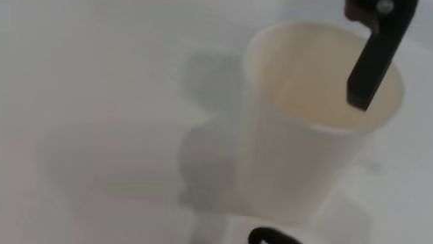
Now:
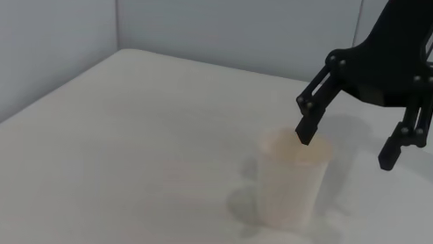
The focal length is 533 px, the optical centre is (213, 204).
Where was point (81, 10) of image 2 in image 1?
out of view
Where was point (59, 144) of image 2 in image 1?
out of view
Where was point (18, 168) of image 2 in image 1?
out of view
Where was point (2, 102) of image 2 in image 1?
out of view
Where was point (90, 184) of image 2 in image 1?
out of view
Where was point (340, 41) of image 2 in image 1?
out of view
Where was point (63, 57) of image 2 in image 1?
out of view
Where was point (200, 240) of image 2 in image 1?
out of view
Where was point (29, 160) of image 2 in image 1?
out of view
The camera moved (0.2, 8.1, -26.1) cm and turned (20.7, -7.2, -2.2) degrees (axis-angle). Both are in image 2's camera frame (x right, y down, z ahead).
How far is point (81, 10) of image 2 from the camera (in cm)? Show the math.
Match in image 1: out of view, so can't triangulate
Depth ≈ 76.9 cm
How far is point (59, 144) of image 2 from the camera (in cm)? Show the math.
Match in image 1: out of view, so can't triangulate
Depth ≈ 61.1 cm
